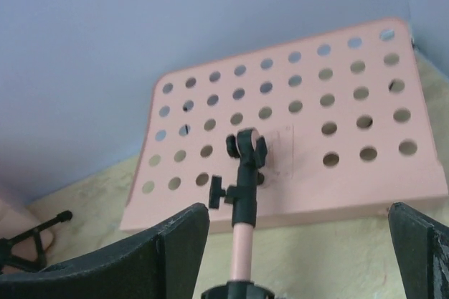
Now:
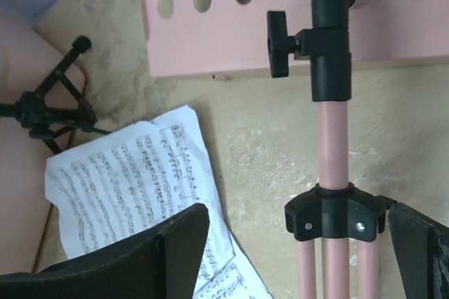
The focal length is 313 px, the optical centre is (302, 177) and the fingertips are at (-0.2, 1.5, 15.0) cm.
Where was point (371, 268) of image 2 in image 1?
out of view
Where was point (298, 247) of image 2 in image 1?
out of view
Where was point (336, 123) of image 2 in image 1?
[245, 237]
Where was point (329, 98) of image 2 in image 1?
[242, 220]
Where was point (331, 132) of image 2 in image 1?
[241, 242]
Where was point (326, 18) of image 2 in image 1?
[244, 183]
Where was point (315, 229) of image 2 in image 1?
out of view
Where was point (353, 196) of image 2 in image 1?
[252, 285]
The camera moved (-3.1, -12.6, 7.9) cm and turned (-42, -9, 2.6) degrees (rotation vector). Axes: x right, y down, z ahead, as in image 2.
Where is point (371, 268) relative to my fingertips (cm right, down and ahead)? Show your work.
Match in image 1: out of view, so can't triangulate
Depth ~ 20.0 cm
Right of the camera = (x - centre x) * depth / focal length = (371 - 302) * 20.0 / 313 = 4.4 cm
Down from the camera = (y - centre y) * depth / focal length = (268 - 177) * 20.0 / 313 = 5.8 cm
Offset = (right, down, depth) - fingertips = (4.4, 5.8, 20.0) - (-0.2, 1.5, 15.0) = (4.6, 4.3, 5.0) cm
If I closed now, would that point be between the fingertips? no
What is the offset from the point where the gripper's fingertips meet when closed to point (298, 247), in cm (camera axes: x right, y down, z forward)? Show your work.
Match in image 1: out of view, so can't triangulate
Depth ~ 20.0 cm
Right of the camera = (x - centre x) * depth / focal length = (298 - 302) * 20.0 / 313 = -0.3 cm
Down from the camera = (y - centre y) * depth / focal length = (247 - 177) * 20.0 / 313 = 4.5 cm
Offset = (right, down, depth) - fingertips = (-0.3, 4.5, 20.0) - (-0.2, 1.5, 15.0) = (-0.1, 3.0, 5.0) cm
If I closed now, would that point be between the fingertips? no
